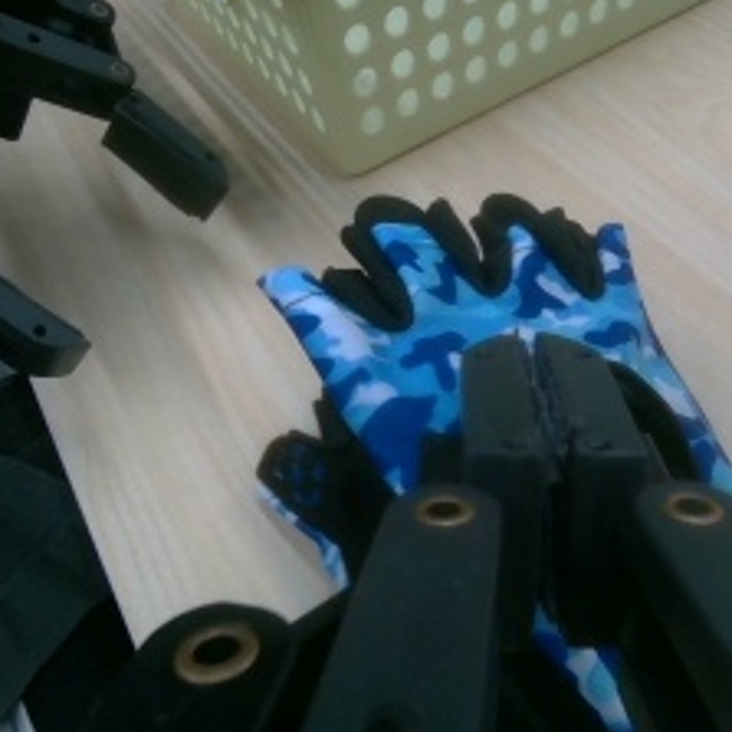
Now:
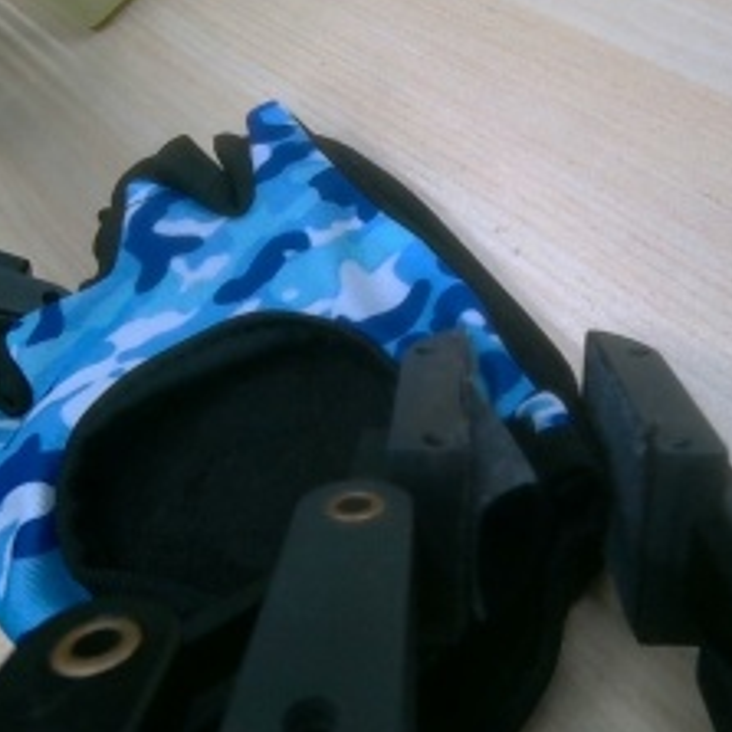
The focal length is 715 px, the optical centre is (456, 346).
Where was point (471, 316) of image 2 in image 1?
hidden
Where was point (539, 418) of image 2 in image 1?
hidden
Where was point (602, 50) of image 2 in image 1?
out of view
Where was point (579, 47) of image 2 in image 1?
out of view
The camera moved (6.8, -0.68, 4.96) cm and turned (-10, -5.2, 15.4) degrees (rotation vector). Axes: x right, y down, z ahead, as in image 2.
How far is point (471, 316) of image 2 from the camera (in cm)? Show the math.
Same point in image 1: hidden, so can't triangulate
Depth ≈ 9.7 cm
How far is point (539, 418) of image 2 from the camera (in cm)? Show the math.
Same point in image 1: hidden, so can't triangulate
Depth ≈ 8.8 cm
